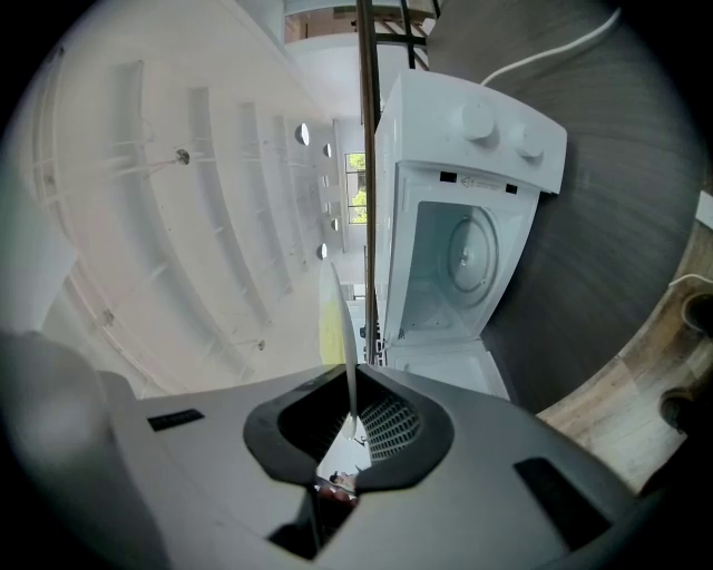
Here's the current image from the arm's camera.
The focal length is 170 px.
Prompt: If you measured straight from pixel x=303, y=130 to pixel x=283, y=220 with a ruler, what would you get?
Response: 2.77 m

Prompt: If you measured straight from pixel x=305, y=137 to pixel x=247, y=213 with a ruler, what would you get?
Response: 2.29 m

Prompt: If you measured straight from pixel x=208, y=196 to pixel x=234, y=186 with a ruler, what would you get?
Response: 0.78 m

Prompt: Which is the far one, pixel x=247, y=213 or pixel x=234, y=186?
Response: Pixel x=247, y=213

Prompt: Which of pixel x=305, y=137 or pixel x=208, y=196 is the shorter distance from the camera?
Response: Pixel x=208, y=196

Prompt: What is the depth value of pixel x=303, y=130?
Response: 2.99 m

